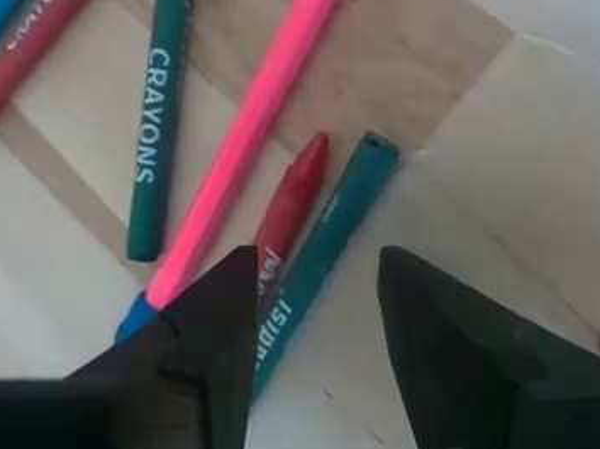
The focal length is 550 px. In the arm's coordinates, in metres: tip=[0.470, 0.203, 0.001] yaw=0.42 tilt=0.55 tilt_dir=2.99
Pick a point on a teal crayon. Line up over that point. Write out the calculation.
Teal crayon: pixel (321, 246)
Spot straight below the gripper: (329, 261)
Error right in the picture ≈ -0.001 m
Error up in the picture ≈ 0.003 m
Picture right, in the arm's axes = (cos(yaw), sin(yaw)) = (cos(0.42), sin(0.42)) = (0.913, 0.408)
Picture up, in the arm's axes = (-sin(yaw), cos(yaw)) = (-0.408, 0.913)
Move = error right × picture right + error up × picture up = -0.001 × (0.913, 0.408) + 0.003 × (-0.408, 0.913) = (-0.002, 0.002) m
New position = tip + move = (0.470, 0.203) + (-0.002, 0.002) = (0.468, 0.205) m
Distance to move = √((-0.002)² + 0.002²) = 0.003 m
Lined up already (within 0.02 m)? 0.003 < 0.02, so yes
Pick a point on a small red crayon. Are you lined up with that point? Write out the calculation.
Small red crayon: pixel (287, 217)
Spot straight below the gripper: (329, 261)
Error right in the picture ≈ -0.009 m
Error up in the picture ≈ 0.009 m
Picture right, in the arm's axes = (cos(yaw), sin(yaw)) = (cos(0.42), sin(0.42)) = (0.913, 0.408)
Picture up, in the arm's axes = (-sin(yaw), cos(yaw)) = (-0.408, 0.913)
Move = error right × picture right + error up × picture up = -0.009 × (0.913, 0.408) + 0.009 × (-0.408, 0.913) = (-0.012, 0.005) m
New position = tip + move = (0.470, 0.203) + (-0.012, 0.005) = (0.458, 0.208) m
Distance to move = √((-0.012)² + 0.005²) = 0.013 m
Lined up (within 0.02 m)? 0.013 < 0.02, so yes
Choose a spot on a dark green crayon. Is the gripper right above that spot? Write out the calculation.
Dark green crayon: pixel (161, 65)
Spot straight below the gripper: (329, 261)
Error right in the picture ≈ -0.039 m
Error up in the picture ≈ 0.042 m
Picture right, in the arm's axes = (cos(yaw), sin(yaw)) = (cos(0.42), sin(0.42)) = (0.913, 0.408)
Picture up, in the arm's axes = (-sin(yaw), cos(yaw)) = (-0.408, 0.913)
Move = error right × picture right + error up × picture up = -0.039 × (0.913, 0.408) + 0.042 × (-0.408, 0.913) = (-0.053, 0.022) m
New position = tip + move = (0.470, 0.203) + (-0.053, 0.022) = (0.417, 0.225) m
Distance to move = √((-0.053)² + 0.022²) = 0.057 m
Lined up (within 0.02 m)? 0.057 ≥ 0.02, so no
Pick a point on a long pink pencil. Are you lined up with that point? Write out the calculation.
Long pink pencil: pixel (280, 65)
Spot straight below the gripper: (329, 261)
Error right in the picture ≈ -0.010 m
Error up in the picture ≈ 0.041 m
Picture right, in the arm's axes = (cos(yaw), sin(yaw)) = (cos(0.42), sin(0.42)) = (0.913, 0.408)
Picture up, in the arm's axes = (-sin(yaw), cos(yaw)) = (-0.408, 0.913)
Move = error right × picture right + error up × picture up = -0.010 × (0.913, 0.408) + 0.041 × (-0.408, 0.913) = (-0.026, 0.033) m
New position = tip + move = (0.470, 0.203) + (-0.026, 0.033) = (0.444, 0.236) m
Distance to move = √((-0.026)² + 0.033²) = 0.042 m
Lined up (within 0.02 m)? 0.042 ≥ 0.02, so no
